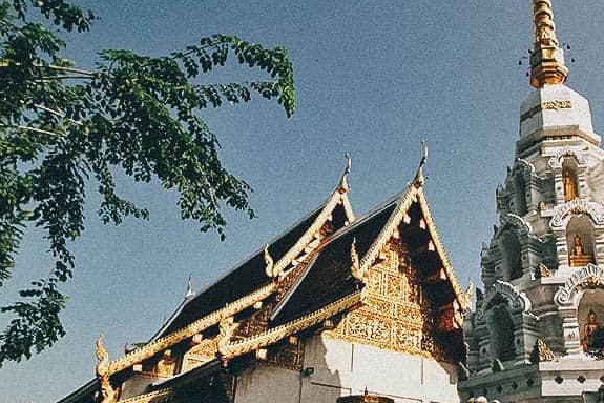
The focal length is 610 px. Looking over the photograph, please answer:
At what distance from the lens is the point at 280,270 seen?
14163 mm

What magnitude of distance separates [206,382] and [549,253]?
7.22m

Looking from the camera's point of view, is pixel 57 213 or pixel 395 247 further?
pixel 395 247

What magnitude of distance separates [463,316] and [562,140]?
4257 millimetres

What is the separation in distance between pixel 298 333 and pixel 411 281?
374 centimetres

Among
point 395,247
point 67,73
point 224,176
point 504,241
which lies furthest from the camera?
point 395,247

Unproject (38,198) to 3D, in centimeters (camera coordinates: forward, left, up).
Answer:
(855, 328, -1)

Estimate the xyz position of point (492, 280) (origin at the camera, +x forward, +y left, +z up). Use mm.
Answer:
(11211, -3670, -1515)

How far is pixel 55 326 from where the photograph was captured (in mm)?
8300

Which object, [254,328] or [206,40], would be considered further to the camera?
[254,328]

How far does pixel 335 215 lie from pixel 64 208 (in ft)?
29.0

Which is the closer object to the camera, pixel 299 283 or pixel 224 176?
pixel 224 176

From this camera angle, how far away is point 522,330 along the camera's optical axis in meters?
9.63

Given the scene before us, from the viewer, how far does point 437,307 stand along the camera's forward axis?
1451 centimetres

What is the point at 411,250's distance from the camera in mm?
14672

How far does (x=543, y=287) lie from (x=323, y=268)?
5960 mm

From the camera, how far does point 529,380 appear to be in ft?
29.2

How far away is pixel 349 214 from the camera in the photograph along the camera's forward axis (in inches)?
651

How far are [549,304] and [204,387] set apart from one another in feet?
23.4

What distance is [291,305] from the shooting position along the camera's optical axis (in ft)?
45.1

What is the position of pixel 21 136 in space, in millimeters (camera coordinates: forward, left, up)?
(8401, 3378, 756)

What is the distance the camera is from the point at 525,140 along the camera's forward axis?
41.8 ft

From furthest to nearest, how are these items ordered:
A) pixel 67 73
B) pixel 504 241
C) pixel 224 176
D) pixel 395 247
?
pixel 395 247, pixel 504 241, pixel 224 176, pixel 67 73
